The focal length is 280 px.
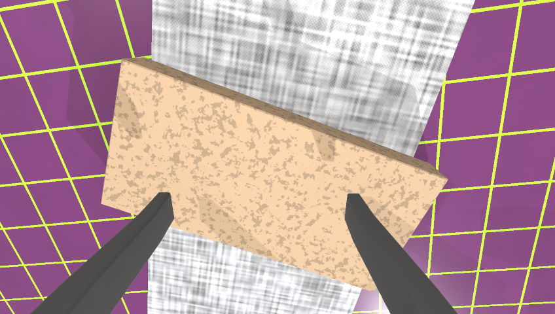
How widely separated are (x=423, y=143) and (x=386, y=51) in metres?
0.073

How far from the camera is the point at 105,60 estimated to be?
198 millimetres

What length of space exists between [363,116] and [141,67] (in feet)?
0.492

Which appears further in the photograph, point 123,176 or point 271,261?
point 271,261

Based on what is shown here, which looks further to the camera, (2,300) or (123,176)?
(2,300)

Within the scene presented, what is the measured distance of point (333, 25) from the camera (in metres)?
0.182

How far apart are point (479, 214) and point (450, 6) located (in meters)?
0.160

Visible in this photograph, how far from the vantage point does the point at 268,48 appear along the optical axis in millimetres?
189

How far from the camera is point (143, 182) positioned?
19.8 centimetres

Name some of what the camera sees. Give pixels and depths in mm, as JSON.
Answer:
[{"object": "box", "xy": [256, 172], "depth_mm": 191}]

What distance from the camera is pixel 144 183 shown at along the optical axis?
199mm

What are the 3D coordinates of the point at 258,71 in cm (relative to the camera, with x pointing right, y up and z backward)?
(-1.3, 5.9, -19.5)

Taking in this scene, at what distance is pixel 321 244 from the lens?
0.690 feet

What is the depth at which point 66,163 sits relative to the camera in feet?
0.753

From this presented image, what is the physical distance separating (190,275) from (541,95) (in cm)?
31.4

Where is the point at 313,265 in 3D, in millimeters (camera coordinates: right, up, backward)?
(28, -84, -218)

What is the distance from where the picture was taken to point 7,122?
21.9 centimetres

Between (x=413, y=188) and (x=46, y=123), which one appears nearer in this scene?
(x=413, y=188)
